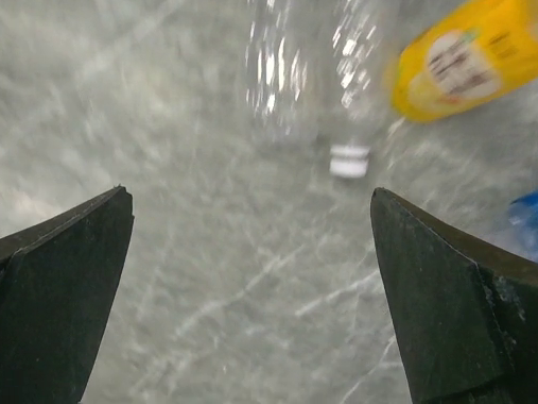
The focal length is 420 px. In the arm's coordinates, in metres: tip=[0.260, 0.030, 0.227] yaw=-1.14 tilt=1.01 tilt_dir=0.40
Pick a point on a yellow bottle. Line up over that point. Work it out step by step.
Yellow bottle: pixel (528, 23)
Spot straight below the gripper: (248, 201)
Gap right in the image ≈ 0.136 m
Gap up in the image ≈ 0.086 m
Image right, in the arm's axes = (cos(yaw), sin(yaw)) = (cos(-1.14), sin(-1.14)) = (0.418, -0.909)
Image up, in the arm's axes = (-sin(yaw), cos(yaw)) = (0.909, 0.418)
Move = gap right × image right + gap up × image up = 0.136 × (0.418, -0.909) + 0.086 × (0.909, 0.418) = (0.135, -0.088) m
Target = tip + move = (0.260, 0.030) + (0.135, -0.088) = (0.395, -0.058) m
Length of the move = √(0.135² + (-0.088)²) = 0.161 m
Lined up before the move (within 0.02 m)? 0.161 ≥ 0.02, so no
